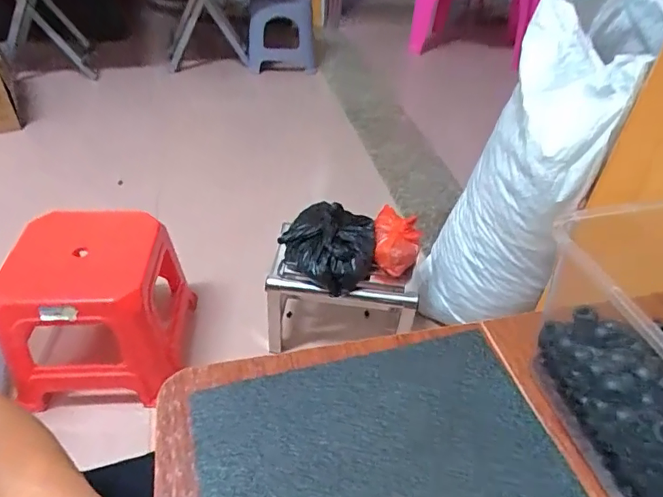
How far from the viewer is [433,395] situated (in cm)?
37.0

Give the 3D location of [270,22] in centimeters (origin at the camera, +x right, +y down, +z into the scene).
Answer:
(-30.5, -113.2, 242.6)

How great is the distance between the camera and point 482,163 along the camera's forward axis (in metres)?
0.86

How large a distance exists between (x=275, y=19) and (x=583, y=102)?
2052 mm

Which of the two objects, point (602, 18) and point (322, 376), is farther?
point (602, 18)

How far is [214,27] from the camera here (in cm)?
228.7

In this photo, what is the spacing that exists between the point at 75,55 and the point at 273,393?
2.16m

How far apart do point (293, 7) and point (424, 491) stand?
2.41 m

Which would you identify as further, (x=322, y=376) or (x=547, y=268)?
(x=547, y=268)

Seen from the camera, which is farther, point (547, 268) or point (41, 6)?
point (41, 6)

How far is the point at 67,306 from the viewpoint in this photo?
797mm

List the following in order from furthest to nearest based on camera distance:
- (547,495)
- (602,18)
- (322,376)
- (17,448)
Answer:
(602,18)
(322,376)
(547,495)
(17,448)

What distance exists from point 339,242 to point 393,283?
0.15 m

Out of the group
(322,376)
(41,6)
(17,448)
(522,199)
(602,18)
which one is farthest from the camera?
(41,6)

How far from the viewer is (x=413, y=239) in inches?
37.91

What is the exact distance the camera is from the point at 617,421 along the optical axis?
313mm

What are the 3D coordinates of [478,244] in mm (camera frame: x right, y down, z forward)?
(274, -8, 905)

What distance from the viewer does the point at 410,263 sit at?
958 mm

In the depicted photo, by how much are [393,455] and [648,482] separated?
0.513ft

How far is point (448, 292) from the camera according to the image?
1.04 meters

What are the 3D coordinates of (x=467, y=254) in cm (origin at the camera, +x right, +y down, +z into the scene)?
(26.7, 1.1, 94.9)

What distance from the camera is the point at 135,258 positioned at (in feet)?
2.96

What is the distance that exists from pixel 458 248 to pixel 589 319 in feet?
2.02
